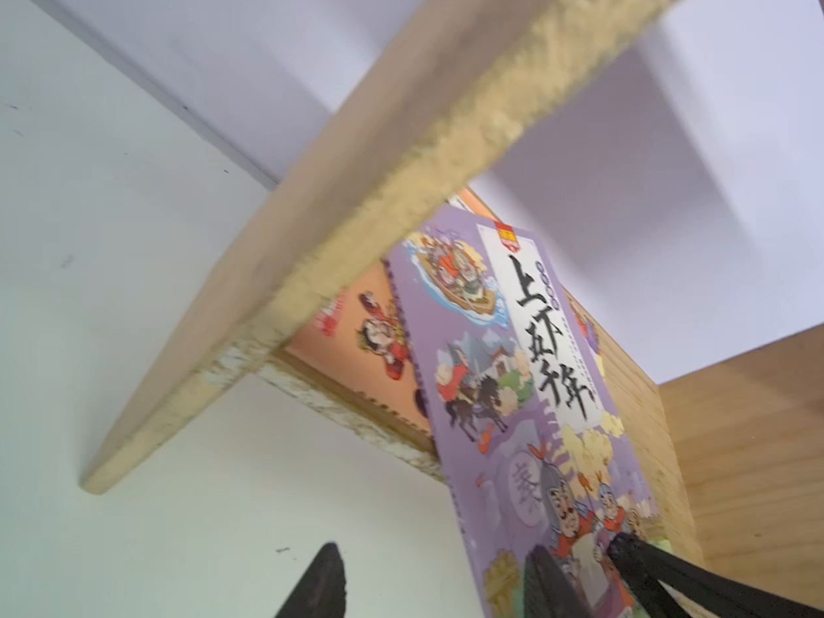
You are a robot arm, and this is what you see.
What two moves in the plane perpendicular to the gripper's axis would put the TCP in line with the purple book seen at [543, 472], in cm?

Right by 5.1 centimetres; down by 7.1 centimetres.

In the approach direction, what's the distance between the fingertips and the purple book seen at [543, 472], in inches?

3.7 inches.

